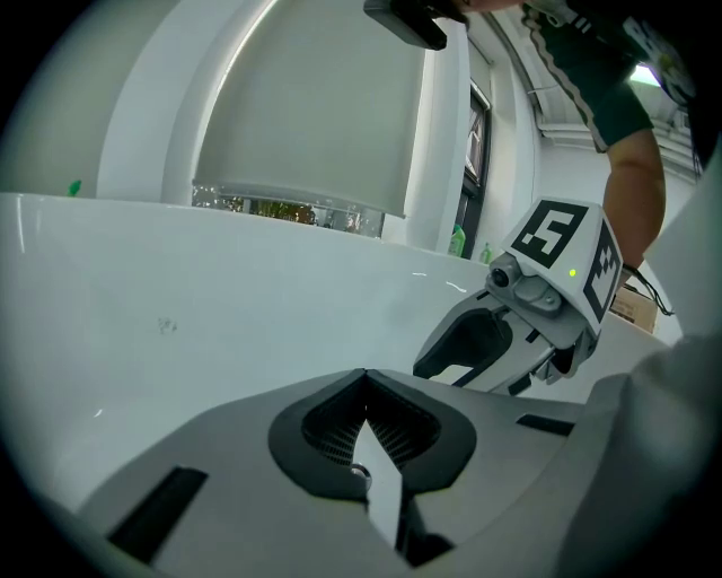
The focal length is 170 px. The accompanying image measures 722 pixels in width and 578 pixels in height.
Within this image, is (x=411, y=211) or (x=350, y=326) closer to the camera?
(x=350, y=326)

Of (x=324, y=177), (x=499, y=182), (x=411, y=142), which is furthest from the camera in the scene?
(x=499, y=182)

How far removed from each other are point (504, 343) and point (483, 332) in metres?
0.043

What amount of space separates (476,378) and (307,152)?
0.649 m

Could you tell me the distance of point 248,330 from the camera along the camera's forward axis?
0.282 metres

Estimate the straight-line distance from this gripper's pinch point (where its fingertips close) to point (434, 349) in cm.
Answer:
7.9

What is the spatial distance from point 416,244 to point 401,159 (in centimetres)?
36.3

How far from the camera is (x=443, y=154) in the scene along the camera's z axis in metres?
0.512

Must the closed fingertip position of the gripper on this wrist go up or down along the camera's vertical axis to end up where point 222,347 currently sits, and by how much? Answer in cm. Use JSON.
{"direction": "down", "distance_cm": 6.1}

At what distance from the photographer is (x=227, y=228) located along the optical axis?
0.227 m

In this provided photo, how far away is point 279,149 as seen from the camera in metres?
0.399

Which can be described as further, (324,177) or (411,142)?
(411,142)

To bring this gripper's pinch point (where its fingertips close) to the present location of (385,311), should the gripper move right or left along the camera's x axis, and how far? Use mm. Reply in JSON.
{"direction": "right", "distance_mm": 43}

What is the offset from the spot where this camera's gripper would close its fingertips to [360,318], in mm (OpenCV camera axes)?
(-8, 11, 241)

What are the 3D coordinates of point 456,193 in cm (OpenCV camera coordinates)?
(35.8, -35.4, 54.0)

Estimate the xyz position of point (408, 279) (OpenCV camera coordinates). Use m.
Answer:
(0.099, -0.018, 0.340)

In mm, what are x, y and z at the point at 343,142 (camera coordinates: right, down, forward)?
(-58, -497, 476)

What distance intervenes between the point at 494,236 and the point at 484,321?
4.341 ft

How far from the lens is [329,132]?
44.3 cm

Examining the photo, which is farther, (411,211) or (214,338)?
(411,211)

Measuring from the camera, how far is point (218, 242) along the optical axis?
0.225 metres

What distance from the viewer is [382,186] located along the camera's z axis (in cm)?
60.5

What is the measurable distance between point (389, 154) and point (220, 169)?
59.1 centimetres

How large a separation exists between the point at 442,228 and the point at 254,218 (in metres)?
0.586

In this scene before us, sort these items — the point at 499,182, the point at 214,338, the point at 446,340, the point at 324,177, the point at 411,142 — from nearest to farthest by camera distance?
the point at 446,340
the point at 214,338
the point at 324,177
the point at 411,142
the point at 499,182

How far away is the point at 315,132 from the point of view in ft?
1.390

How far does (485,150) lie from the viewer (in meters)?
0.940
